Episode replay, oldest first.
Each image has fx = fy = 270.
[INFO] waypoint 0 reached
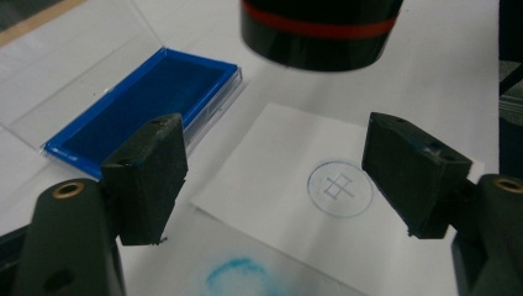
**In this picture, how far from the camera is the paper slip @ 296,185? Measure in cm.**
17.0 cm

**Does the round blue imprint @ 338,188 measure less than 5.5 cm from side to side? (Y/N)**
Y

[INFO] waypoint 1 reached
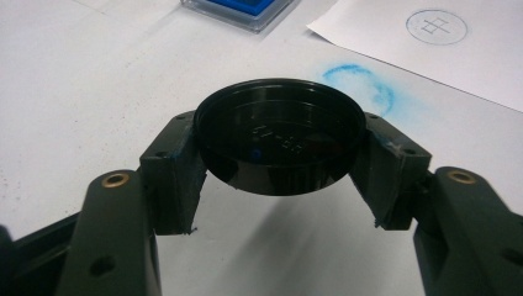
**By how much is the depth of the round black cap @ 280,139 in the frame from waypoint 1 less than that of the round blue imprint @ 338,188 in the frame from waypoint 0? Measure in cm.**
7.4 cm

